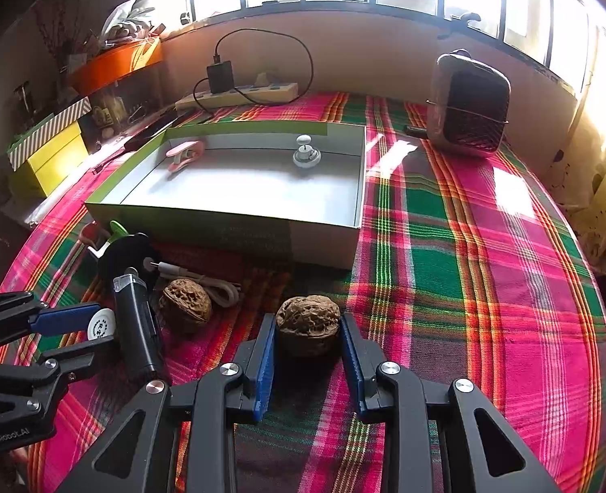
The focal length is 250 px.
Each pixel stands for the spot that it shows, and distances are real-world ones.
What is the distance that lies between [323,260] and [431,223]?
0.318 ft

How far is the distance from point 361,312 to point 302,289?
3.6 cm

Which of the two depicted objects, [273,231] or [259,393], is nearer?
[259,393]

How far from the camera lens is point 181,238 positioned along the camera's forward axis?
0.164 meters

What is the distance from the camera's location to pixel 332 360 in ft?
0.375

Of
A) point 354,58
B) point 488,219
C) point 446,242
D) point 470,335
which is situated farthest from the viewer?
point 354,58

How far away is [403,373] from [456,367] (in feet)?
0.207

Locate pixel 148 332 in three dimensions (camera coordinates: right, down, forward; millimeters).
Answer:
(-78, 42, 102)

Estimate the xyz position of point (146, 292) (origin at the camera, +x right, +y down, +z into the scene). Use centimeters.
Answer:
(-9.4, 2.6, 12.6)

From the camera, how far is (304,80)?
45.9cm

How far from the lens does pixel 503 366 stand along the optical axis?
98mm

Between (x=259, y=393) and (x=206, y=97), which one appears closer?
(x=259, y=393)

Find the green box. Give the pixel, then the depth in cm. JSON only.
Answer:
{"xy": [227, 226], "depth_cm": 14.4}

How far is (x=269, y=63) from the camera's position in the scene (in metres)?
0.442

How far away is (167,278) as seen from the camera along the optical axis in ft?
0.450

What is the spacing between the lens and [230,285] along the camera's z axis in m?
0.134

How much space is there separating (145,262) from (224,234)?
0.059m

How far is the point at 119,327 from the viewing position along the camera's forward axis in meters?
0.098
